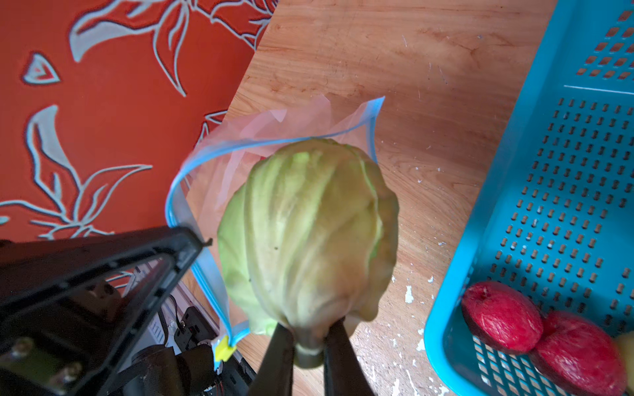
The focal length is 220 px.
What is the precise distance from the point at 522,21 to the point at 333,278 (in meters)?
0.426

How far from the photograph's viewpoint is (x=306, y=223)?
0.078 metres

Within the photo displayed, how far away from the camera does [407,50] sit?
1.170 ft

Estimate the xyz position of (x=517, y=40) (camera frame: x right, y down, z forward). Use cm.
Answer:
(27.6, -18.7, 29.3)

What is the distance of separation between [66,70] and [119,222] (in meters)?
0.282

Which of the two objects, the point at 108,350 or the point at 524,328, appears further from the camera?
the point at 524,328

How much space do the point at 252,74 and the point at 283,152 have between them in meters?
0.490

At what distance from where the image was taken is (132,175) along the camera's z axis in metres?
0.471

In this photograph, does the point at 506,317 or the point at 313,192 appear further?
the point at 506,317

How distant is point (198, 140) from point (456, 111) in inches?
21.30

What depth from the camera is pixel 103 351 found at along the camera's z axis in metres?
0.104

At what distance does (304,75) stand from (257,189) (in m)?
0.412

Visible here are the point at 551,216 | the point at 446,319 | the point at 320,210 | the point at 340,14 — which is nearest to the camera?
the point at 320,210

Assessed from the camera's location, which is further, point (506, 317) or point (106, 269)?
point (506, 317)

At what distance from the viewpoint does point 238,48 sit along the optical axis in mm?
539

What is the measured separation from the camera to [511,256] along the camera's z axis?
0.250 meters

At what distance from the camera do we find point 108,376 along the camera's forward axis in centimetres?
10.4

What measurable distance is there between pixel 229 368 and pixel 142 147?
0.434 meters

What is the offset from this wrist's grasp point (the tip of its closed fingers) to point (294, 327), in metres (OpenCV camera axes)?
(-0.004, -0.007, -0.018)

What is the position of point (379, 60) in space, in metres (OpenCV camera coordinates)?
(0.118, -0.207, 0.376)

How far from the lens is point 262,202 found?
3.32 inches

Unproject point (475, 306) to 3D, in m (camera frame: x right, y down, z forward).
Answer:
(0.163, 0.106, 0.217)

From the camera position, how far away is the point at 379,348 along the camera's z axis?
0.290 metres

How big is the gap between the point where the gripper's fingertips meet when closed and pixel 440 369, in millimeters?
158

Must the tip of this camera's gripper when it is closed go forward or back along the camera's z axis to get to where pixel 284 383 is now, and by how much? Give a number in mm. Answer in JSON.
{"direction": "back", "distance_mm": 35}

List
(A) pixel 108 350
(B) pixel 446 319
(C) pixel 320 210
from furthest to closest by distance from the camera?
(B) pixel 446 319, (A) pixel 108 350, (C) pixel 320 210

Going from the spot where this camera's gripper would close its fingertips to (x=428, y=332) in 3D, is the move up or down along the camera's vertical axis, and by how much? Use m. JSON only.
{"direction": "down", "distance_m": 0.061}
